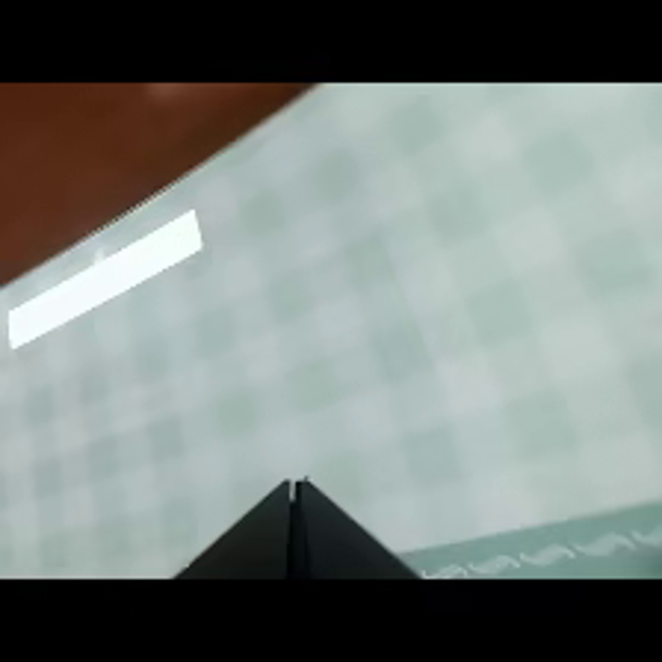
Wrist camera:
Is the spot at (211, 403) farther from the camera than the spot at (586, 412)? Format: JSON

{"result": true}

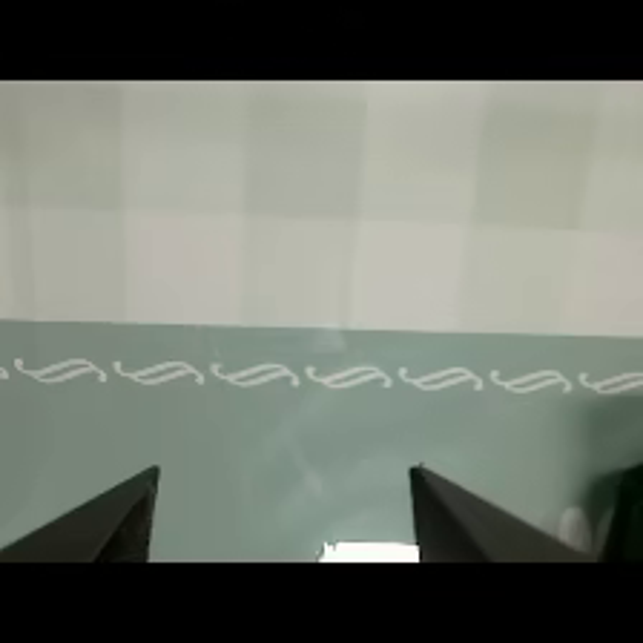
Is the spot at (167, 219) farther from the camera than the spot at (121, 509)? Format: JSON

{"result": true}

